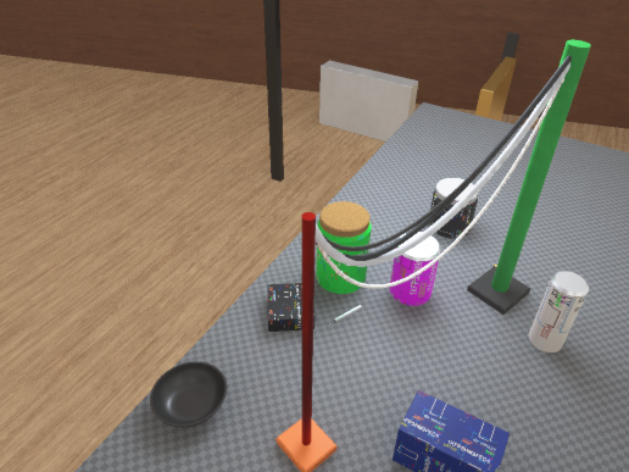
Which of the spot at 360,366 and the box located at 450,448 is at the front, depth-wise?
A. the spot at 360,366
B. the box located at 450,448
B
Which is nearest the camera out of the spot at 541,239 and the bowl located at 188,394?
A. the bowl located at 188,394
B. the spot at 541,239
A
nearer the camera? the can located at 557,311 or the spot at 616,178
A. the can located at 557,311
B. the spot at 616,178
A
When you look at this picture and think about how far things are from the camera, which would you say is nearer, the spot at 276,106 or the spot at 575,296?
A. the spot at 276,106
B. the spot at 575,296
B
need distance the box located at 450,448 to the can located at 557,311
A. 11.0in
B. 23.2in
A
